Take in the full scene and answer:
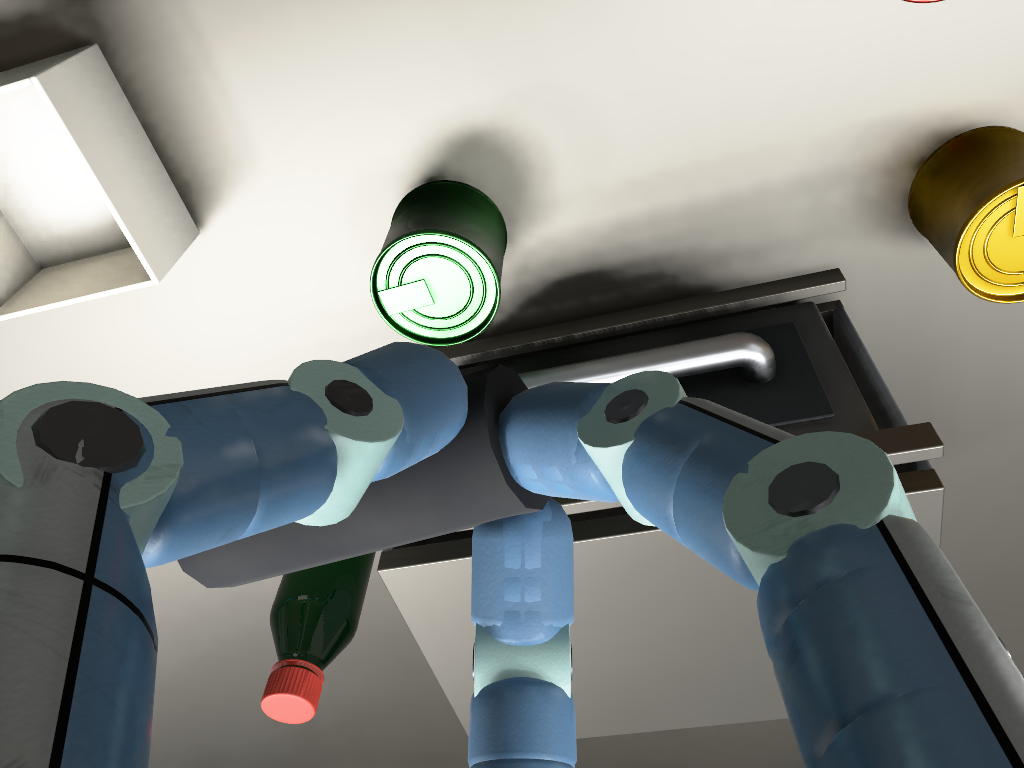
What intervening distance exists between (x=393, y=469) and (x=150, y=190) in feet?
1.104

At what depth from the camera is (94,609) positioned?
2.46 inches

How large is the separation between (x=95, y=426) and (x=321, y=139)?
1.124 feet

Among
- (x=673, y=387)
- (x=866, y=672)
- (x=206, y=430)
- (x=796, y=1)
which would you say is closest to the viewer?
(x=866, y=672)

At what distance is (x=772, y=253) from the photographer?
0.416 meters

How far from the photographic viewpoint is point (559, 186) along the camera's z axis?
399mm

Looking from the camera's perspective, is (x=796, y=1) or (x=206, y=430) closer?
(x=206, y=430)

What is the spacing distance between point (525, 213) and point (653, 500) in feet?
1.071

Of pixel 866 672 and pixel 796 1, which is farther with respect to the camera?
pixel 796 1

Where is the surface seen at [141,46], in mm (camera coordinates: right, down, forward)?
(-173, -157, 368)

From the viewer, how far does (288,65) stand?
370 mm

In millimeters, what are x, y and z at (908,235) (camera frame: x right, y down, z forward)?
(204, -76, 406)

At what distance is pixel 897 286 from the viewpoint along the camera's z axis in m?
0.424

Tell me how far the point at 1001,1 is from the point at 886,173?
3.23 inches

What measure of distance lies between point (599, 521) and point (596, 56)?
0.210 m

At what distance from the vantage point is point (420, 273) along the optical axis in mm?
369

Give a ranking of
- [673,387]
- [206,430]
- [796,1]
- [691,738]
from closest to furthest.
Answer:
[206,430] → [673,387] → [796,1] → [691,738]

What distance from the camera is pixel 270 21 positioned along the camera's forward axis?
359 millimetres

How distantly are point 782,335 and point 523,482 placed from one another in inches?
11.91

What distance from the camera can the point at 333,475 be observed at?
9.8 centimetres

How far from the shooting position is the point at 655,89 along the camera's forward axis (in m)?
0.369

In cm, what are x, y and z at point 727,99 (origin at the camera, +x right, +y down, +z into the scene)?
(10.1, -13.3, 37.0)

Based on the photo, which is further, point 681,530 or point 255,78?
point 255,78
